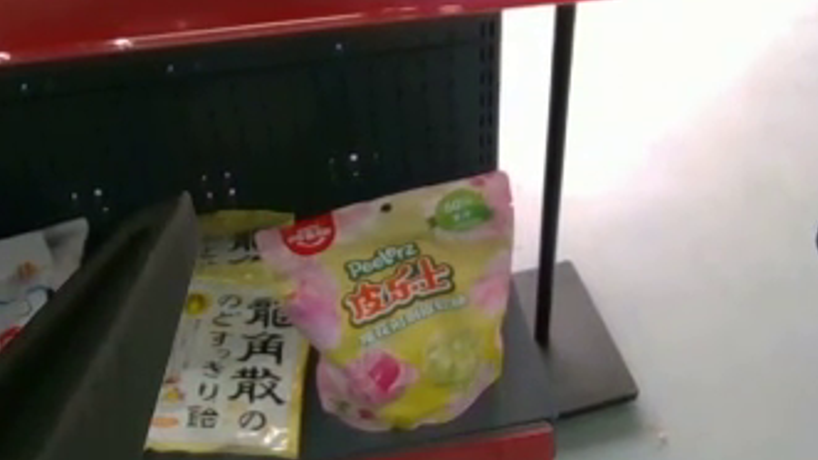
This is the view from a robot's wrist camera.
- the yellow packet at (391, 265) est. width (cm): 15
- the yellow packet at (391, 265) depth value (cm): 58
